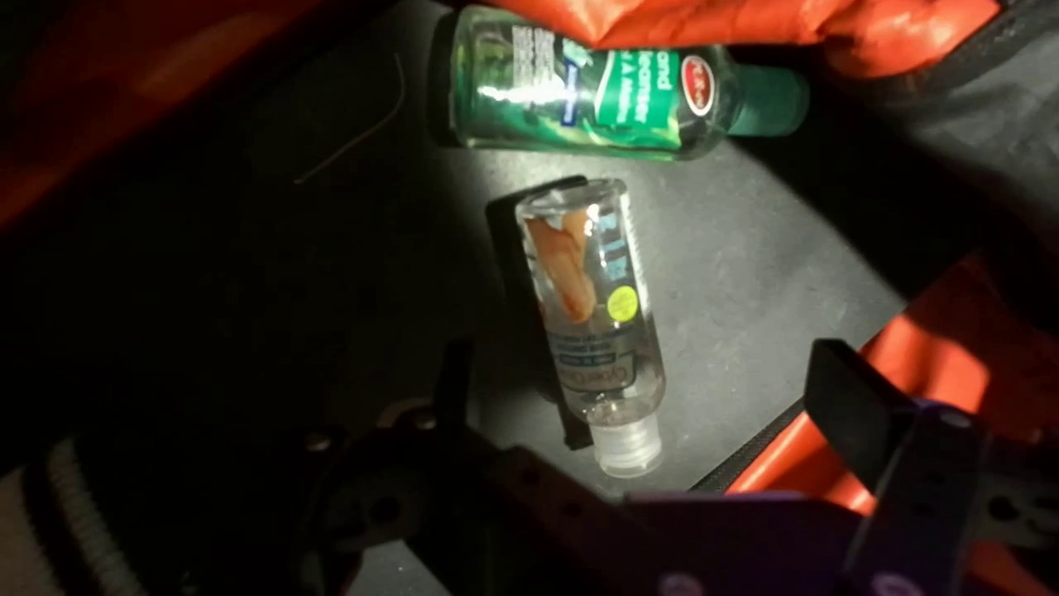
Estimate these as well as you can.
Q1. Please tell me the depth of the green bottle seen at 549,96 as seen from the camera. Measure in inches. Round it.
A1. 7 inches

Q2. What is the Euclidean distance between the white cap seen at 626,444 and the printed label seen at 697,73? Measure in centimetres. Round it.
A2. 12 centimetres

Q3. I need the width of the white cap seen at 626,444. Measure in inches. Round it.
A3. 1 inch

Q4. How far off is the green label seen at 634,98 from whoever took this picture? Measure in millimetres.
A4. 176 millimetres

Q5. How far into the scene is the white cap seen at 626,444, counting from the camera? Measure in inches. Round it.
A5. 8 inches

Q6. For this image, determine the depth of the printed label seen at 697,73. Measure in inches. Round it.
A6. 7 inches

